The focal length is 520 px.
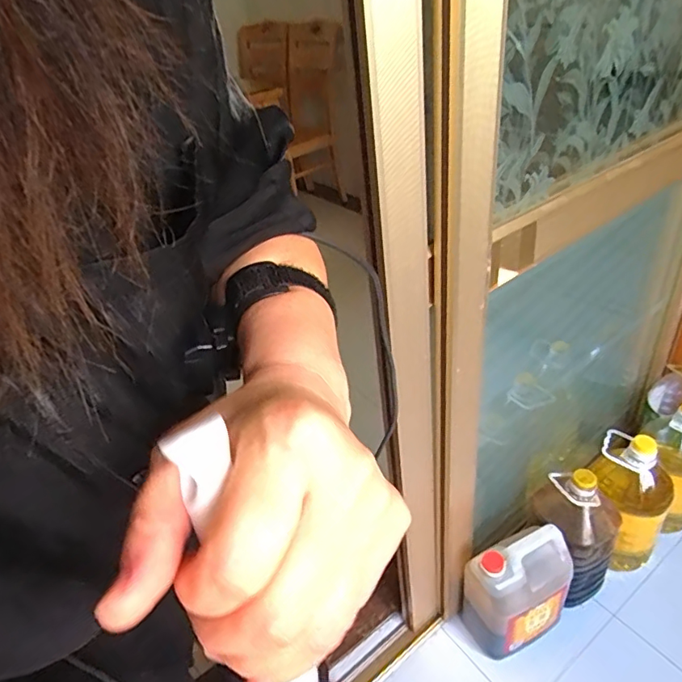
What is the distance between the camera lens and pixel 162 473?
6.62 inches

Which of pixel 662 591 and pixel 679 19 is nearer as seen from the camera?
pixel 679 19

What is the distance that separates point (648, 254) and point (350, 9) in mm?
1026

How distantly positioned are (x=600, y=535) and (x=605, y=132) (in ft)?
2.42

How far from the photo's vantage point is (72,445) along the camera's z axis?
8.25 inches

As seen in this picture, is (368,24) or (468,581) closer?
(368,24)

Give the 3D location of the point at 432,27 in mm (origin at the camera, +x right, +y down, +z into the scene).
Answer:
(91, -310, 512)

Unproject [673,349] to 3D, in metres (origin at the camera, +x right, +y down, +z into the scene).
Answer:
(0.819, 0.021, 1.278)

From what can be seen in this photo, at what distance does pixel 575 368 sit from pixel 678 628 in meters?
0.64

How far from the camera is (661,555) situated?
1184mm

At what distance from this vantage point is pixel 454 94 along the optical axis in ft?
1.76

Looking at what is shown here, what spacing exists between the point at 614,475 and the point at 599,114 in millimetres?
817

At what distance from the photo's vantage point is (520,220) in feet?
2.26

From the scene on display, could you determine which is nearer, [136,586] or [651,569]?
[136,586]

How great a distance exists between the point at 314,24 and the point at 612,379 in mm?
1230

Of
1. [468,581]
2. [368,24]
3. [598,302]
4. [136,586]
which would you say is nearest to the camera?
[136,586]

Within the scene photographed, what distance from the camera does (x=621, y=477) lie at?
1.19 m

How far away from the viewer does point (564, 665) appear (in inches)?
41.33

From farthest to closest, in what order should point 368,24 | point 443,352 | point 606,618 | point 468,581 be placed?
point 606,618 → point 468,581 → point 443,352 → point 368,24

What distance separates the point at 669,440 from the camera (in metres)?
1.21

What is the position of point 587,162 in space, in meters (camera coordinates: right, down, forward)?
(0.363, -0.263, 0.765)

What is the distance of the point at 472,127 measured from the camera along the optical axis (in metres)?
0.56

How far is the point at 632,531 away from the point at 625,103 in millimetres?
833
